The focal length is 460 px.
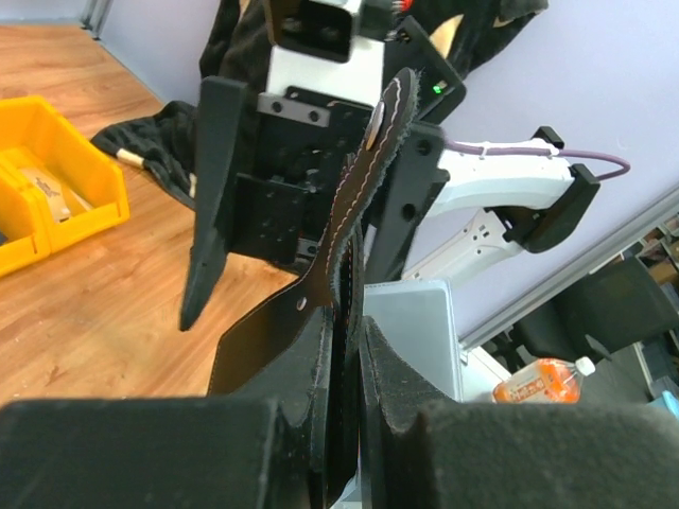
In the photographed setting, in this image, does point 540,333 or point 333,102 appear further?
point 540,333

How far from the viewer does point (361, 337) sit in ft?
0.38

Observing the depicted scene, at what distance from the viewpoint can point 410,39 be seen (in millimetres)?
278

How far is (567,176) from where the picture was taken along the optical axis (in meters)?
0.46

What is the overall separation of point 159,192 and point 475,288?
624 millimetres

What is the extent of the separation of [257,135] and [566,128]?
0.67 meters

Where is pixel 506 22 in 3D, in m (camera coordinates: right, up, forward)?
(0.244, 0.338, 0.661)

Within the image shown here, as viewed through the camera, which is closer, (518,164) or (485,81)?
(518,164)

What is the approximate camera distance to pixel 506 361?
251.3cm

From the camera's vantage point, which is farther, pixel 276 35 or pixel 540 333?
pixel 540 333

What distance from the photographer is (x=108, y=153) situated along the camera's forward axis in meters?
0.70

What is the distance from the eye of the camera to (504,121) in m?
0.78

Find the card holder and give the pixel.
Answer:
(275, 339)

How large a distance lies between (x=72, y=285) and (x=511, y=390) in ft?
2.58

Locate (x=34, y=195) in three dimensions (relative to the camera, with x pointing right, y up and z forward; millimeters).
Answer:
(-322, 62, 488)

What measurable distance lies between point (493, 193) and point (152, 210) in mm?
497

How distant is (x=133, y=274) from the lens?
0.60 metres

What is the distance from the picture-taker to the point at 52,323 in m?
0.50
